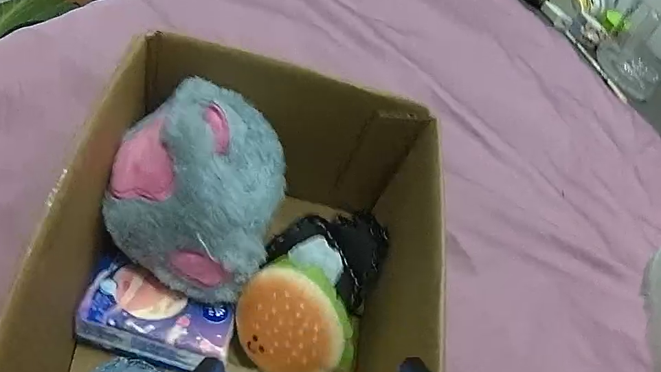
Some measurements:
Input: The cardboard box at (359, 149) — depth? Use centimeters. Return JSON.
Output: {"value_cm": 25.9}
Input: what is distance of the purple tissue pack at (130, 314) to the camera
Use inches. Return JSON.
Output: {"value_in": 8.1}
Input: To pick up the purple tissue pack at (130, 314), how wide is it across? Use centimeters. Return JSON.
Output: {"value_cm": 3.3}
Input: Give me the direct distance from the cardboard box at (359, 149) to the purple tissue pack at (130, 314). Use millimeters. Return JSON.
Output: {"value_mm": 138}
